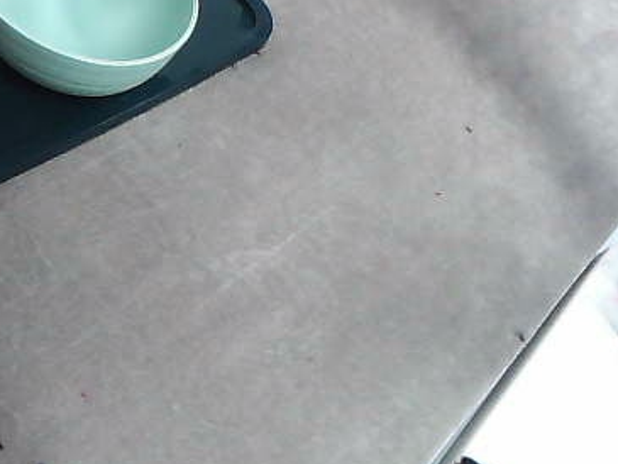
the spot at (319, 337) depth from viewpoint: 42 centimeters.
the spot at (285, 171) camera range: 47 centimeters.
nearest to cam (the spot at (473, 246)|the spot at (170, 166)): The spot at (170, 166).
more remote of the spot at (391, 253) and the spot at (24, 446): The spot at (391, 253).
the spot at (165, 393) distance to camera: 36 centimeters.
